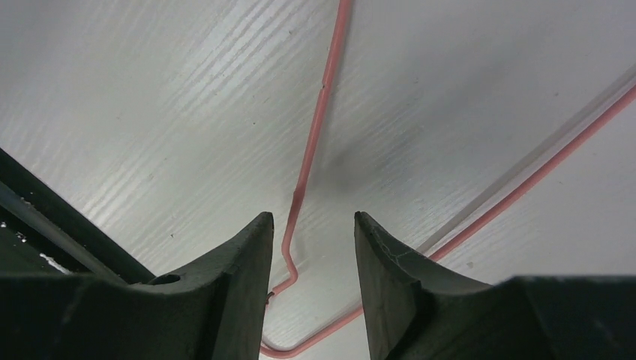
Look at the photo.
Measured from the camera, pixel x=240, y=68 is 5.8 inches away.
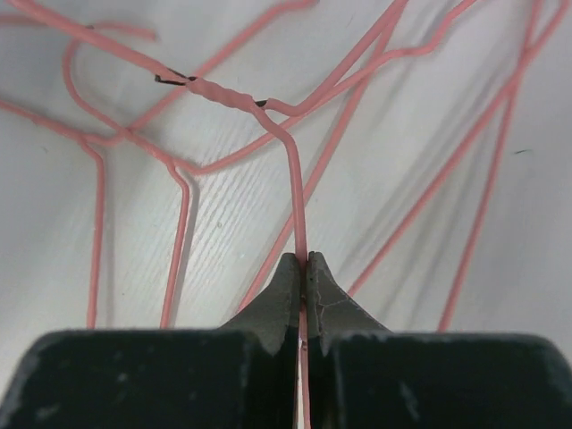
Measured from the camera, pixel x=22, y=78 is 9.6 inches away.
